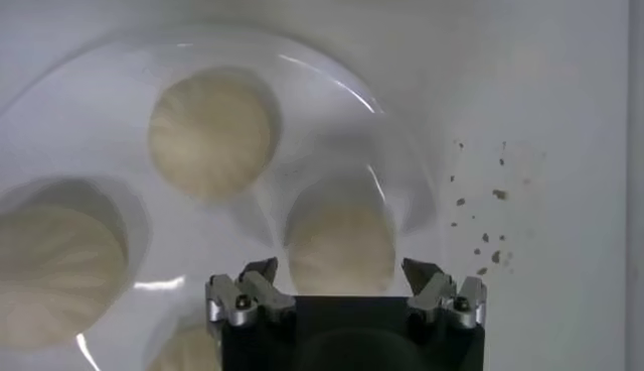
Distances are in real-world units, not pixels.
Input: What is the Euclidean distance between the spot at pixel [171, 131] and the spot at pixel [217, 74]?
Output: Approximately 2.0 in
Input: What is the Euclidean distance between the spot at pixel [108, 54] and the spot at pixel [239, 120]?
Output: Approximately 3.8 in
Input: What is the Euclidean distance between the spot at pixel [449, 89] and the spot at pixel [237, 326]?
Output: Approximately 9.6 in
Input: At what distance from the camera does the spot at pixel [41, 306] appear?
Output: Approximately 7.9 in
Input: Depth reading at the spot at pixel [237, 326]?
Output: Approximately 5.6 in
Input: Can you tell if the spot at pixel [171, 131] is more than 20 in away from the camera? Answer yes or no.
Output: No
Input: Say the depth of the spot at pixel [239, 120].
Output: Approximately 9.1 in
